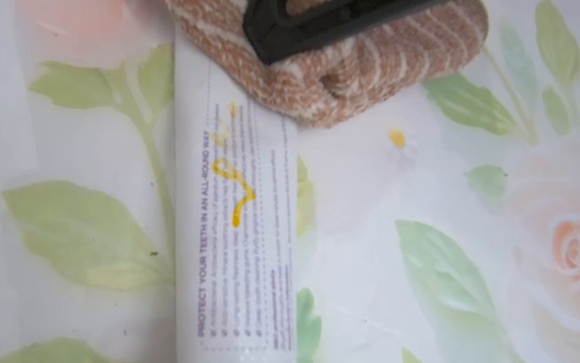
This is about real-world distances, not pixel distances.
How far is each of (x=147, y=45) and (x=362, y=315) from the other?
113 mm

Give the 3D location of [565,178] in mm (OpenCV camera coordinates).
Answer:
(126, 0, 183)

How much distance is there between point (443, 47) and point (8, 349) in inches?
6.72

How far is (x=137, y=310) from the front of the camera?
9.1cm

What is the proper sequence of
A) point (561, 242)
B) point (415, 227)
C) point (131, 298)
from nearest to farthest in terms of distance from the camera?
point (131, 298)
point (415, 227)
point (561, 242)

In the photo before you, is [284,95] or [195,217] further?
[284,95]

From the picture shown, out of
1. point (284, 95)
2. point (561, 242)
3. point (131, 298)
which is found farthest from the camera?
point (561, 242)

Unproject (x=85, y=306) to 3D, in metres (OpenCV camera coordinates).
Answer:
(-0.056, 0.032, 0.086)

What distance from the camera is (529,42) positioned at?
0.21m

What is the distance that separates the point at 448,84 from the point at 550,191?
2.57 inches

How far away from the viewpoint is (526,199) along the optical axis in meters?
0.17

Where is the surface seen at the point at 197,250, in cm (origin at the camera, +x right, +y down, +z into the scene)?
(-2.5, 1.7, 8.8)

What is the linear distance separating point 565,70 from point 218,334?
0.741 feet

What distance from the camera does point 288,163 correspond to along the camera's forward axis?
112 millimetres

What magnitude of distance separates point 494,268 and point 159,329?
0.13 metres

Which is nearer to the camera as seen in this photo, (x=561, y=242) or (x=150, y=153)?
(x=150, y=153)

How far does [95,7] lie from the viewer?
11.7 centimetres

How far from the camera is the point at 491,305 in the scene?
142mm

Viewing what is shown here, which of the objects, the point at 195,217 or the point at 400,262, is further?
the point at 400,262

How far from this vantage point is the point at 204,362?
0.07 metres

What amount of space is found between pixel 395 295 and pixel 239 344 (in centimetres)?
6.9

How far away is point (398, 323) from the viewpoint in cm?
12.3

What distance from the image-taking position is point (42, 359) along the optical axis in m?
0.08
